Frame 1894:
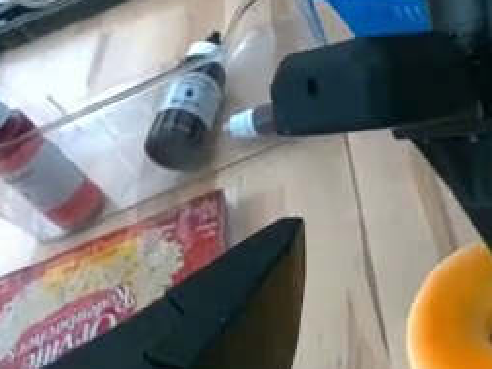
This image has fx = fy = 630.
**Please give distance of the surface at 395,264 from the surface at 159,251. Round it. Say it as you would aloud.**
Thirteen centimetres

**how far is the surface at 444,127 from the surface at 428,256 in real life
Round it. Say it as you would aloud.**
Ten centimetres

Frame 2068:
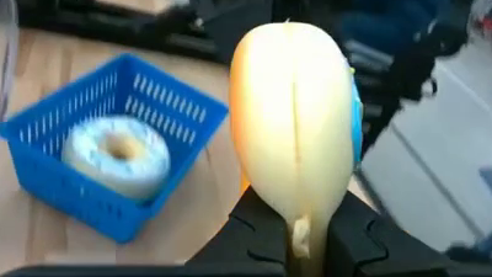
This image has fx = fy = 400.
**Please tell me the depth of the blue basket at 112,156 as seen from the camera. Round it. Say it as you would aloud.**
Thirty-one centimetres

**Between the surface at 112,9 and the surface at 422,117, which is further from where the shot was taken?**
The surface at 422,117

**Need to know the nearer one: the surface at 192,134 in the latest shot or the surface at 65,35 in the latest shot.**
The surface at 192,134 in the latest shot

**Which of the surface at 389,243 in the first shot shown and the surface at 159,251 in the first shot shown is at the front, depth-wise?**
The surface at 389,243 in the first shot shown

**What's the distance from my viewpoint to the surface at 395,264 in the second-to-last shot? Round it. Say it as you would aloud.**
Thirty-one centimetres

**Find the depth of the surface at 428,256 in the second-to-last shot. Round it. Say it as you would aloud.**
Thirty centimetres

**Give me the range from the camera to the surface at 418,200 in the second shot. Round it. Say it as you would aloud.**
Two hundred two centimetres

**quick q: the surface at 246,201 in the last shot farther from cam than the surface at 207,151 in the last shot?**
No

